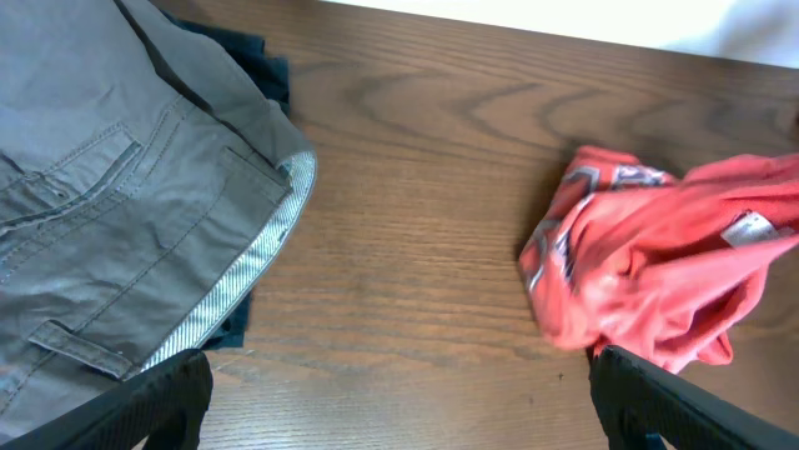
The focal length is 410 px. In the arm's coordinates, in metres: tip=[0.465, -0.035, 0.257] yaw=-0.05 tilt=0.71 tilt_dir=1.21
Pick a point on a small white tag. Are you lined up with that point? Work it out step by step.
Small white tag: at (753, 230)
Where the gripper would land if lowered straight down: (321, 327)
Gap right in the image ≈ 0.322 m
Gap up in the image ≈ 0.077 m
Image right, in the arm's axes = (cos(yaw), sin(yaw)) = (cos(-0.05), sin(-0.05)) = (0.999, -0.050)
Image up, in the arm's axes = (-sin(yaw), cos(yaw)) = (0.050, 0.999)
Move = gap right × image right + gap up × image up = 0.322 × (0.999, -0.050) + 0.077 × (0.050, 0.999) = (0.326, 0.061) m
New position = tip + move = (0.465, -0.035) + (0.326, 0.061) = (0.791, 0.026) m
Length of the move = √(0.326² + 0.061²) = 0.332 m
Lined up (within 0.02 m)? 0.332 ≥ 0.02, so no
